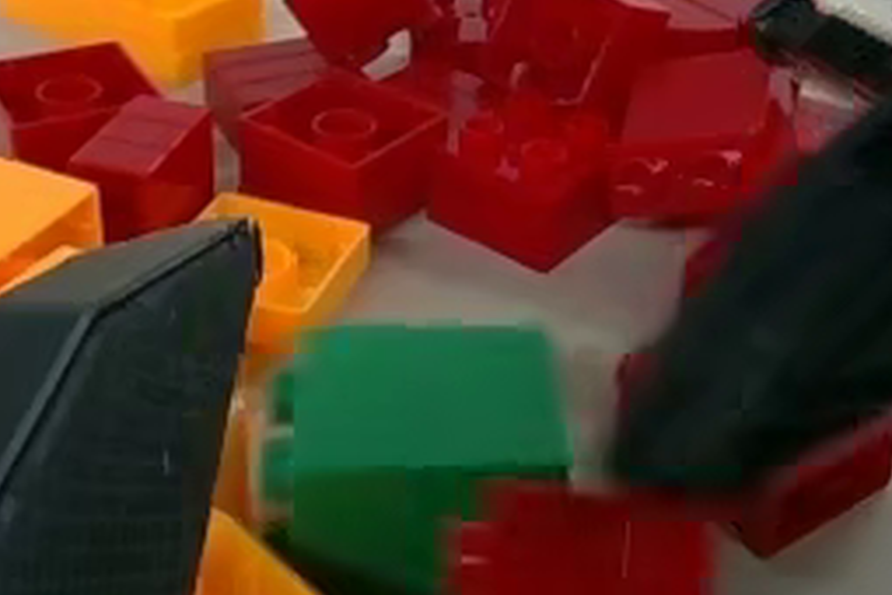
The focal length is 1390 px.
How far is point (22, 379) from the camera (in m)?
0.07
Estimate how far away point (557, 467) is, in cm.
19.0
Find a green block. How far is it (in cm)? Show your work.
Position in the image: (400, 435)
Opposite edges: (263, 466), (567, 472)
Span in pixels = √((567 − 263)² + (472 − 466)²) = 304 px
True span ≈ 4.1 cm
Depth = focal length × true span / span in pixels = 1390 × 4.1 / 304 = 18.7 cm
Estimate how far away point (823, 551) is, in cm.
22.3
